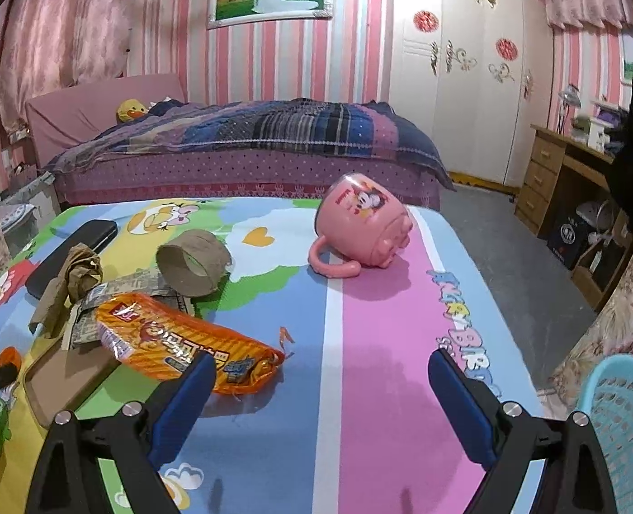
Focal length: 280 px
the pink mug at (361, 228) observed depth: 236mm
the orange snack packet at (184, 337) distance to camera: 171mm
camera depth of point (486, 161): 2070mm
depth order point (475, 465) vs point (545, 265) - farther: point (545, 265)
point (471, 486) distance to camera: 98mm
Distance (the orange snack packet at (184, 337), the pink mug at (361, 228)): 164mm
